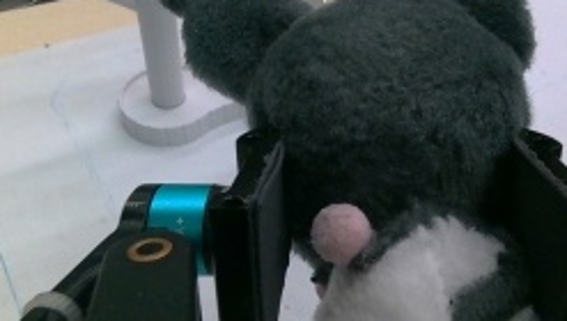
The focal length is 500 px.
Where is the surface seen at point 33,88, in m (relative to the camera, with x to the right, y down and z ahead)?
(-0.156, -0.046, 0.333)

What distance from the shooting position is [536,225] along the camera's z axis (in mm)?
76

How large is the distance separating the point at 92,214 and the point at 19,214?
1.40 inches

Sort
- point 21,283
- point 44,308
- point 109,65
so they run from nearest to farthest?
point 44,308 → point 21,283 → point 109,65

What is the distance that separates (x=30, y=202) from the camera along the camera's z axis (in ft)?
0.919

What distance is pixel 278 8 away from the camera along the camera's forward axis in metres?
0.097

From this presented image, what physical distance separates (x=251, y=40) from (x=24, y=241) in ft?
0.713

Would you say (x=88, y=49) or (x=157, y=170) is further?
(x=88, y=49)

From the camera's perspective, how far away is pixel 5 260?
25.9cm

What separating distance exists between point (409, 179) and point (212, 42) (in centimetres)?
4.8

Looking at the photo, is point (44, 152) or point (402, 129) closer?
point (402, 129)

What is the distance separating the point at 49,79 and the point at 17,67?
24 mm

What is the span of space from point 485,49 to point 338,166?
3.3 cm

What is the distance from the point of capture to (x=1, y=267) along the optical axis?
0.257m

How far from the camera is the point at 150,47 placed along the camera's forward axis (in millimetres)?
284

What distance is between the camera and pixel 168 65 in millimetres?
295

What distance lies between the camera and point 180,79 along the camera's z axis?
0.307 metres

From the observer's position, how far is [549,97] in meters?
0.366

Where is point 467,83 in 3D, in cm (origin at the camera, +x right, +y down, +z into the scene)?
(3.0, -1.3, 7.9)

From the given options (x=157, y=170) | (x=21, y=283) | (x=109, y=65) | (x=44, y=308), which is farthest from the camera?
(x=109, y=65)

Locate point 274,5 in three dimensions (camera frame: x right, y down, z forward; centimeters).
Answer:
(-0.2, -3.0, 9.8)

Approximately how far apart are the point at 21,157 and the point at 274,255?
26.2 cm

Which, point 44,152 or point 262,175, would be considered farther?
point 44,152
